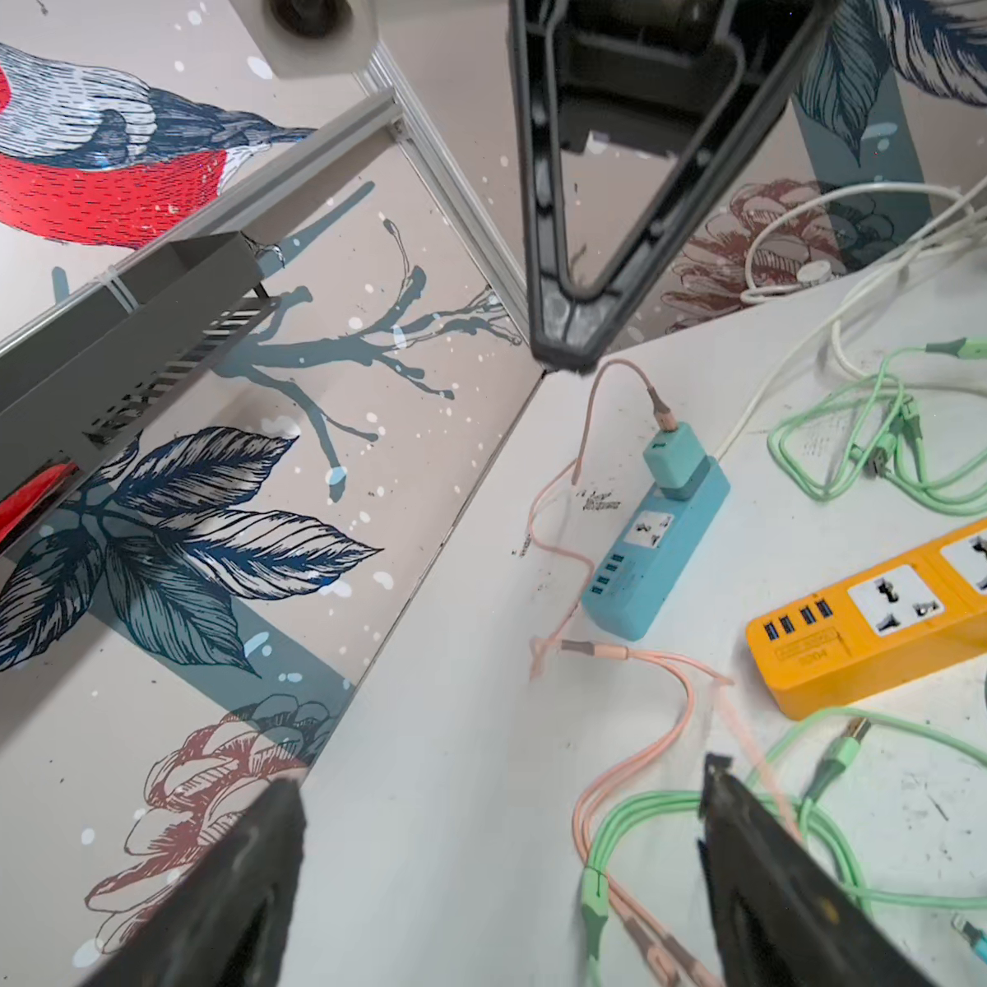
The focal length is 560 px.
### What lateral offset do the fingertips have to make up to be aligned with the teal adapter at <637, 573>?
Right: 10.5 centimetres.

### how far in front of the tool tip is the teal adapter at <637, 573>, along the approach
28.7 centimetres.

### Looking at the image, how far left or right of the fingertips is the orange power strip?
Right: 22.6 centimetres.

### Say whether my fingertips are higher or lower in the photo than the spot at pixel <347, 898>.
Higher.

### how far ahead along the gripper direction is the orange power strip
16.6 centimetres.

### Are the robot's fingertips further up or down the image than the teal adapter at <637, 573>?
Down.

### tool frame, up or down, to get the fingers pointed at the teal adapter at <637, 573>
Down.

